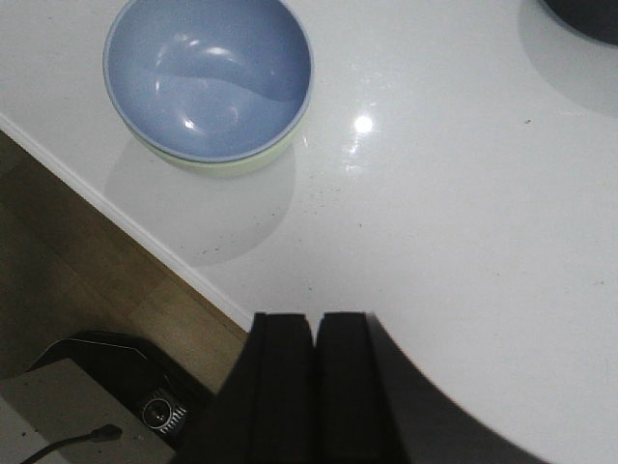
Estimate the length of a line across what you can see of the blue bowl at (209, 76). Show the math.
Physical size ≈ 13.2 cm
Edge pixels: (105, 81), (310, 81)
Size in the image = 310 - 105 = 205 px
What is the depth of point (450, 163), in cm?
37.6
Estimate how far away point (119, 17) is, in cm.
31.2
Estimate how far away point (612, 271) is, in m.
0.35
